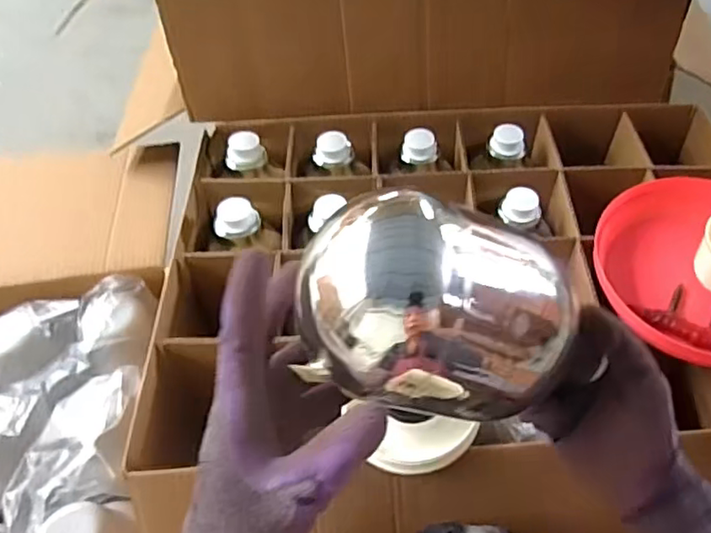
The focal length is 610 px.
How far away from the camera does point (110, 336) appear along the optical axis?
33.58 inches

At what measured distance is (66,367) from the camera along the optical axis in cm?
84.3

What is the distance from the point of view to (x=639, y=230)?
2.163 feet

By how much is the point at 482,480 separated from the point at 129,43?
1.473m

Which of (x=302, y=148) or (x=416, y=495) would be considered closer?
(x=416, y=495)

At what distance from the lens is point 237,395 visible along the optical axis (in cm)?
29.4

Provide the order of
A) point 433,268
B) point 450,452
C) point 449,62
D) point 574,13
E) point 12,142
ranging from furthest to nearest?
point 12,142 > point 449,62 > point 574,13 > point 450,452 > point 433,268

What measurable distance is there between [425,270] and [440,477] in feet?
1.151

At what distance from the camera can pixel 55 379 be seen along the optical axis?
83.4cm

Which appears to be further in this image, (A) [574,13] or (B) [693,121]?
(B) [693,121]

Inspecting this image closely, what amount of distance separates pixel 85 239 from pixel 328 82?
612 millimetres

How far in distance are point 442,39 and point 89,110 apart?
46.47 inches

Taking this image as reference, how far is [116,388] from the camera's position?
2.517ft

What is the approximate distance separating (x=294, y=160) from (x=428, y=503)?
47.9 centimetres

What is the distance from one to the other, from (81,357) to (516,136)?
0.630 m

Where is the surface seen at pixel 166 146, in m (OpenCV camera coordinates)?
(-0.317, -0.209, 1.086)

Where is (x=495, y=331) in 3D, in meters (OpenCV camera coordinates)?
(0.068, 0.031, 0.289)

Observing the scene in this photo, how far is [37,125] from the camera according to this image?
1.639 meters

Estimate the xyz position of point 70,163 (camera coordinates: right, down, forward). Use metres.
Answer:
(-0.495, -0.186, 1.139)

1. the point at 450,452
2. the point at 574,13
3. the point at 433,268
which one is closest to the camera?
the point at 433,268

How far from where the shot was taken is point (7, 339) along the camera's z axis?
2.829 feet

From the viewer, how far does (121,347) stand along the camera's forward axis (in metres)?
0.861

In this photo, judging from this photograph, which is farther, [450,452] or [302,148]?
[302,148]
